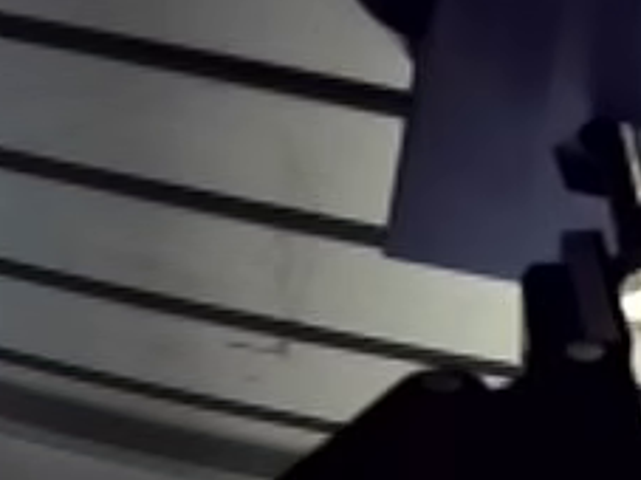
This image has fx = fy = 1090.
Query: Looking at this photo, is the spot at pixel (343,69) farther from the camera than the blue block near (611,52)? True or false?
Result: true
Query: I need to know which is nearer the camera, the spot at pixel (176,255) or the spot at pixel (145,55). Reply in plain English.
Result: It's the spot at pixel (145,55).
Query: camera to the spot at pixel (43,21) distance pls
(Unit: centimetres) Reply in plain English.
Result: The depth is 29.3 cm.
